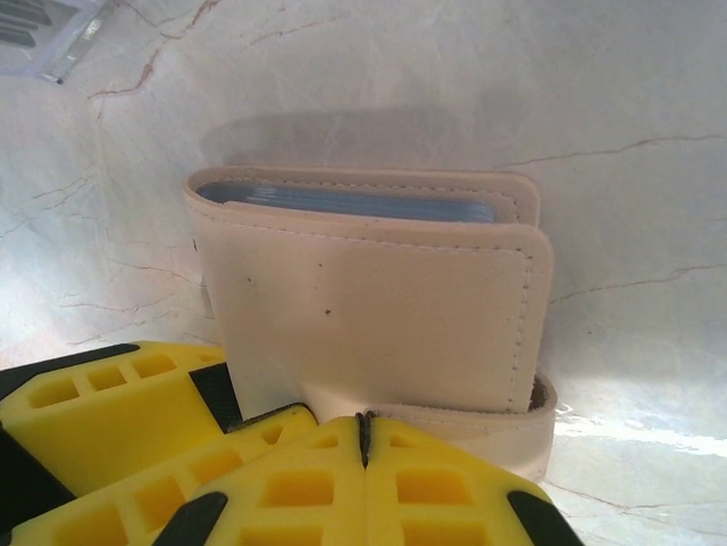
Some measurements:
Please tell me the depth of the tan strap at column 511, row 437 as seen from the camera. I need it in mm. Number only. 85
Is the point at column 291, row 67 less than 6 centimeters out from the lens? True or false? False.
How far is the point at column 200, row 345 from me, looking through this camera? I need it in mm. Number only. 136
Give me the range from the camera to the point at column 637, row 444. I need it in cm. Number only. 9.6
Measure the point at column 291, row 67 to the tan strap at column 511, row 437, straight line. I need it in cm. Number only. 8.3
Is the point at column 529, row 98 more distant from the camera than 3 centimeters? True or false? True.
